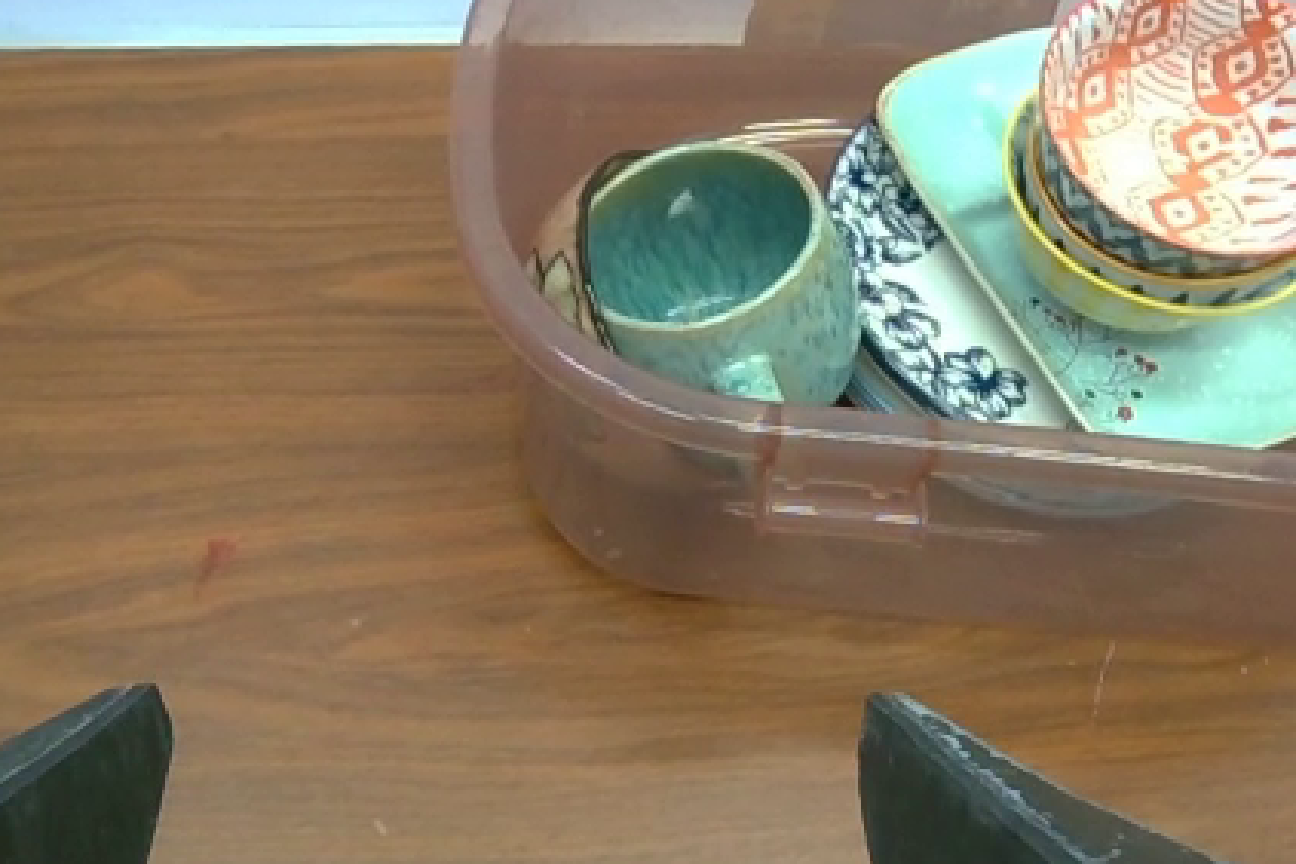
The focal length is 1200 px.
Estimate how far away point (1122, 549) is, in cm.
37.9
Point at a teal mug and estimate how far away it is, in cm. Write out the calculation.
Location: (715, 258)
Opposite edges: (580, 272), (850, 272)
Apparent size = 850 - 580 = 270 px
Physical size ~ 9.2 cm
Distance from the camera = focal length * physical size / apparent size = 1200 * 9.2 / 270 = 40.9 cm
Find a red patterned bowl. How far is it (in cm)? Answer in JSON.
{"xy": [1217, 127], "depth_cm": 44.9}
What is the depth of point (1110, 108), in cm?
45.3
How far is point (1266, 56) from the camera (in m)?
0.431
